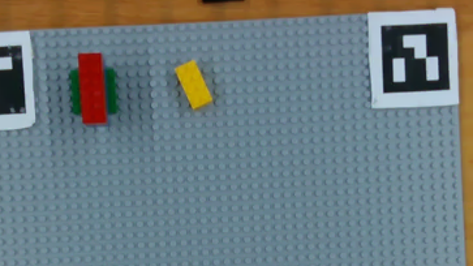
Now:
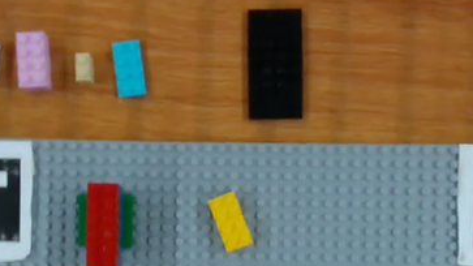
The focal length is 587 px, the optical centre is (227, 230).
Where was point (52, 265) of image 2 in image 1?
[54, 131]
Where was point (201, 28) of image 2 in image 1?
out of view
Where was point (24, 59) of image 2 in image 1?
out of view
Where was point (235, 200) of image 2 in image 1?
[196, 67]
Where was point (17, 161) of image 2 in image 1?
[19, 47]
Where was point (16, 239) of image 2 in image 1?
[23, 111]
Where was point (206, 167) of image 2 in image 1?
[171, 44]
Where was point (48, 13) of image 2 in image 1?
out of view
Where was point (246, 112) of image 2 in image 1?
out of view
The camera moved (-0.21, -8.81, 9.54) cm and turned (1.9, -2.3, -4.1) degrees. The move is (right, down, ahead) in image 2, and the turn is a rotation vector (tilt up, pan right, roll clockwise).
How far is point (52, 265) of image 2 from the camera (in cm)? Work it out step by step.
Same point in image 1: (54, 131)
Lens distortion: small
Corrected for the turn = (54, 131) rotated by (-1.9, 2.3, 4.1) degrees = (87, 141)
Parallax in y = 141 - 265 = -124 px
Pixels from centre = 141 - 230 = -89 px
Depth = (focal length * move down - pixels from centre * move ahead) / parallax = (587 * (-8.81) - (-89) * 9.54) / (-124) = (-5171.47 - (-849.06)) / (-124) = -4322.41 / (-124) = 34.9 cm
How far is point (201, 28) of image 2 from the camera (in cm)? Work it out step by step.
Same point in image 1: out of view, so can't triangulate
Depth by eye ≈ 35.0 cm
